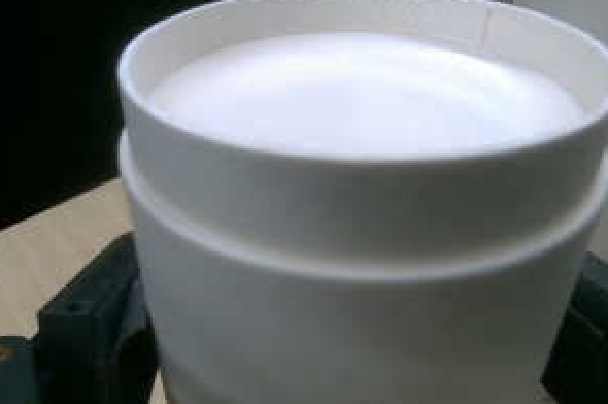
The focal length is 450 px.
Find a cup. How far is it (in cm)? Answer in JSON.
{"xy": [365, 192], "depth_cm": 4.1}
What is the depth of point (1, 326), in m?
0.360
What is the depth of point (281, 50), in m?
0.081
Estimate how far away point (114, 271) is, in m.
0.076
